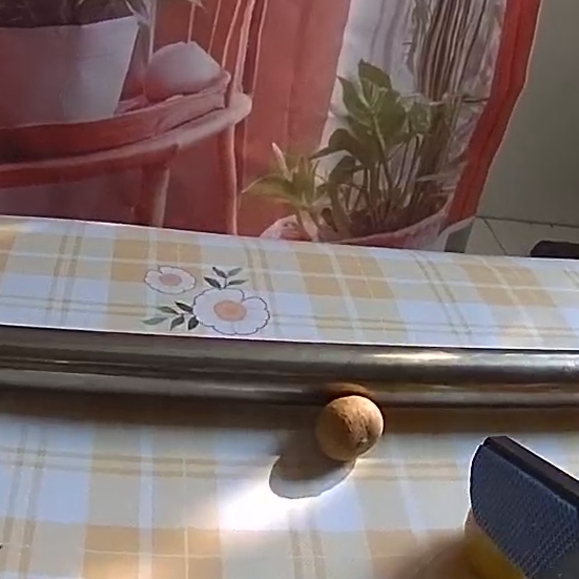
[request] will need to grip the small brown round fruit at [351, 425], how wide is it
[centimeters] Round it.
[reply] 3 cm
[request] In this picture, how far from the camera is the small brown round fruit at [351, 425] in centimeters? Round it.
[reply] 31 cm
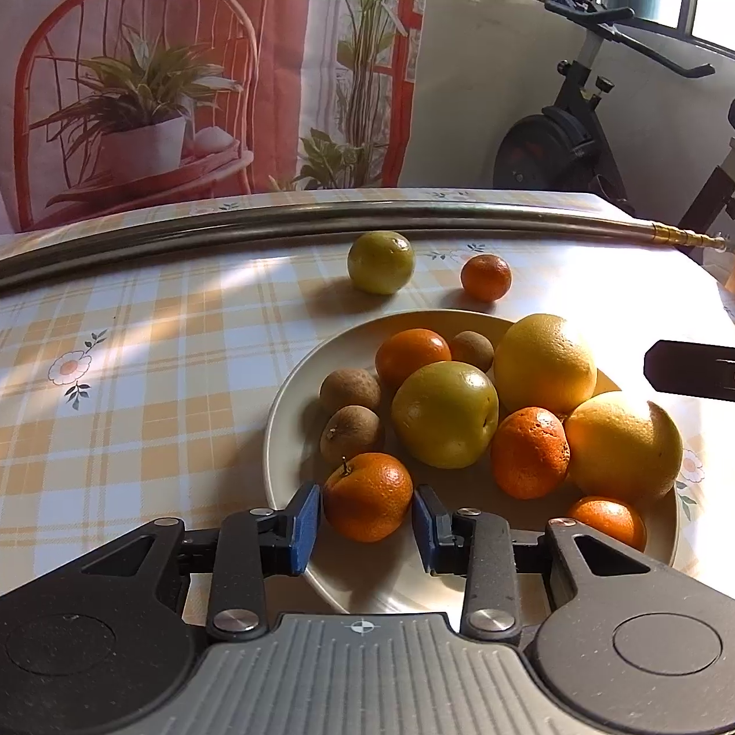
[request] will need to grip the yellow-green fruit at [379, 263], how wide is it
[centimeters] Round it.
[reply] 5 cm
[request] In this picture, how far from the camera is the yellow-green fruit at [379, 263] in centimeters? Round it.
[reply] 28 cm
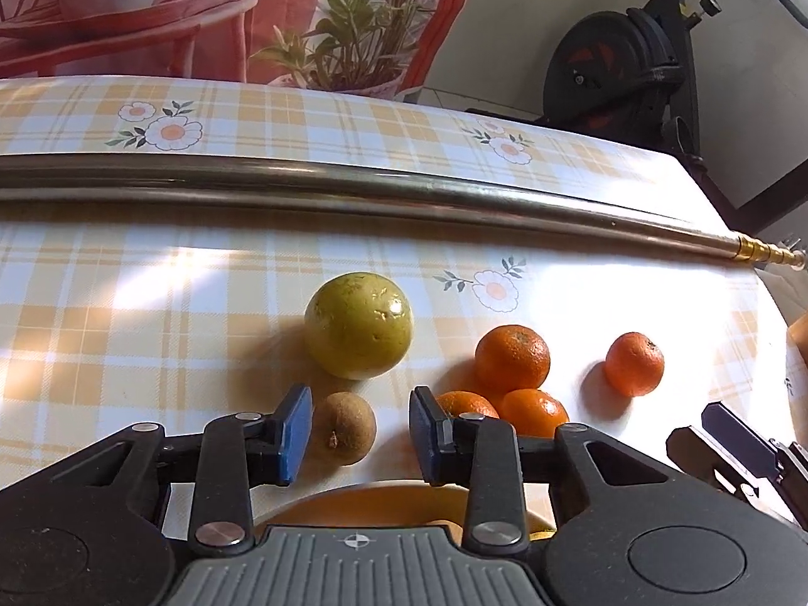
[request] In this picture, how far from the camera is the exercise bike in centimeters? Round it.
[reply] 97 cm
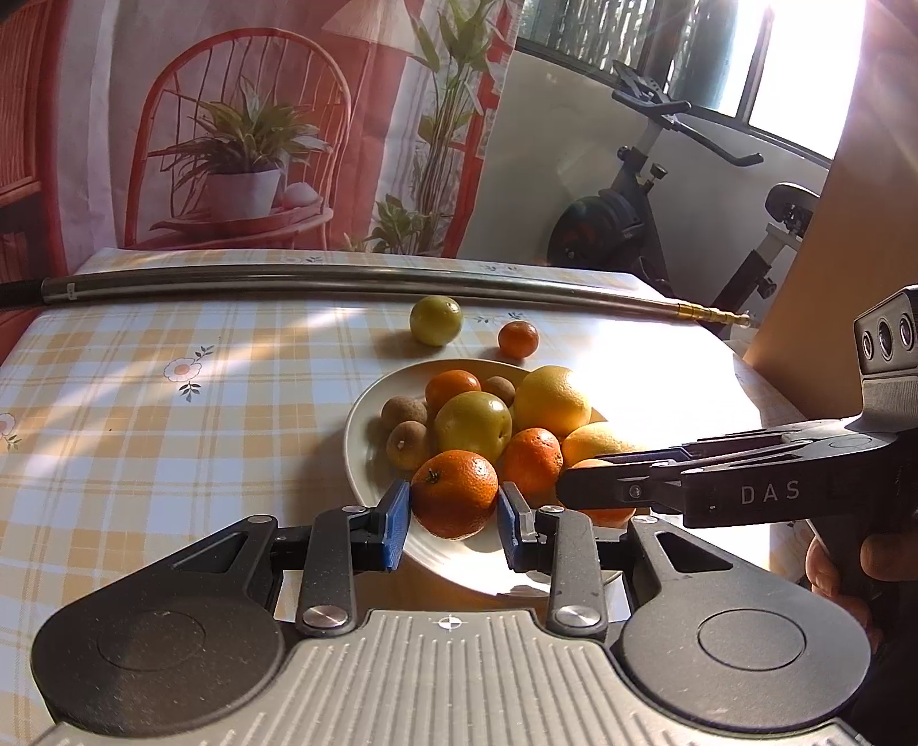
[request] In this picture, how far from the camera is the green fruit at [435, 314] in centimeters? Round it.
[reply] 36 cm
